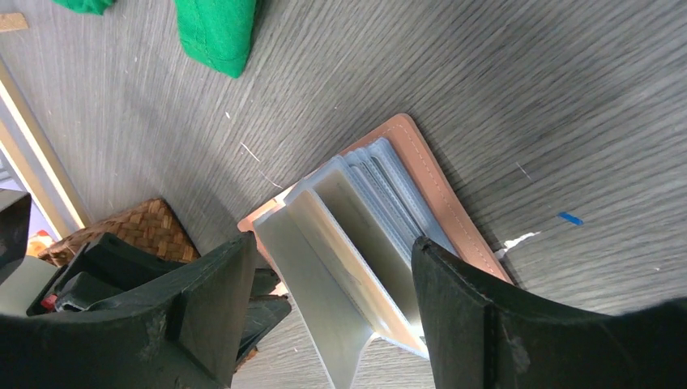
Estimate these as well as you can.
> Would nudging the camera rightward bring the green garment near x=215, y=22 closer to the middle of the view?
No.
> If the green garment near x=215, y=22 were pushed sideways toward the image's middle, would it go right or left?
Right.
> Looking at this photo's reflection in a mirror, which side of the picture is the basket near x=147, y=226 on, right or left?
Right.
